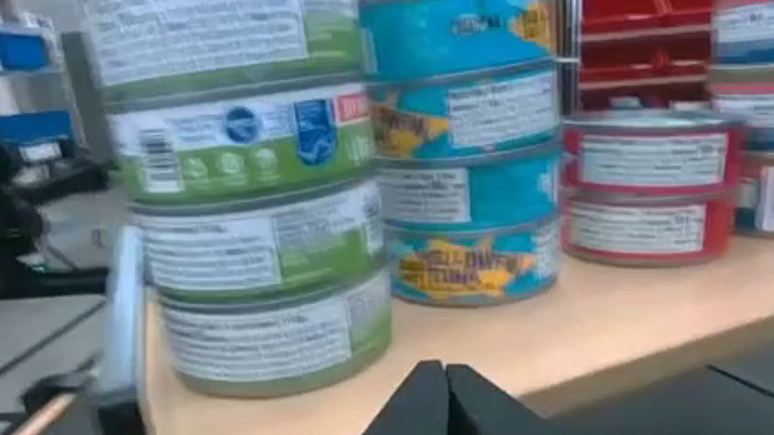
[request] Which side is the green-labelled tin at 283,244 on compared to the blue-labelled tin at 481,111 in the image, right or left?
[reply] Left
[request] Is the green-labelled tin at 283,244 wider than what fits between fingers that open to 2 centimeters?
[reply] Yes
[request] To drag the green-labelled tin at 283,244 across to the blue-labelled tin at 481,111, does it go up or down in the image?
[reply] Up
